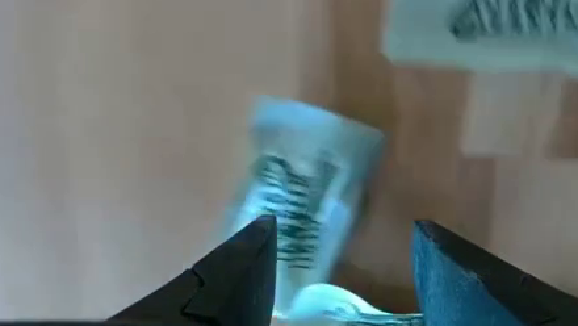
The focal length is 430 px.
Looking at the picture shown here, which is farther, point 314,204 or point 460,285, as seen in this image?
point 314,204

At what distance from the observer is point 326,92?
0.380ft

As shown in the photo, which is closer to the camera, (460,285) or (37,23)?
(460,285)

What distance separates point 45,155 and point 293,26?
0.081 m

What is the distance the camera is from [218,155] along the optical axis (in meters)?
0.123

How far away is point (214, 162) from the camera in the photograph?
0.405 feet

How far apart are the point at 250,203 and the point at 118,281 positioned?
52 millimetres

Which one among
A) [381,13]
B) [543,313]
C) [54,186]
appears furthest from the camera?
[54,186]

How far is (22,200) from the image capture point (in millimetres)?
132

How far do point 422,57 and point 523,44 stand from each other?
0.026 m

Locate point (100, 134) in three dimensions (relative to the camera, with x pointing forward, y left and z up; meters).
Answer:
(0.124, 0.054, 0.008)

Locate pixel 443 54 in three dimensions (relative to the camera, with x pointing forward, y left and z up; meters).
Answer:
(0.106, -0.039, 0.027)

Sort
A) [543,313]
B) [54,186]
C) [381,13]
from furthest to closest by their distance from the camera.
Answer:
[54,186]
[381,13]
[543,313]

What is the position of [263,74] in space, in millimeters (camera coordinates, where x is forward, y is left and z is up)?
(116, 7, 24)

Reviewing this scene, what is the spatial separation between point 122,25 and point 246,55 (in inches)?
1.34

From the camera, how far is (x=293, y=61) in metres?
0.114

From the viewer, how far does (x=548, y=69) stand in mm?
108

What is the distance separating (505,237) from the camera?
12.1 cm

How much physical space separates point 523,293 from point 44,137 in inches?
5.01

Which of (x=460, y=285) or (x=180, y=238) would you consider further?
(x=180, y=238)

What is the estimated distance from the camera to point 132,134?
0.124m

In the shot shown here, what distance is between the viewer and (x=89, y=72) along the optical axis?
0.120 m
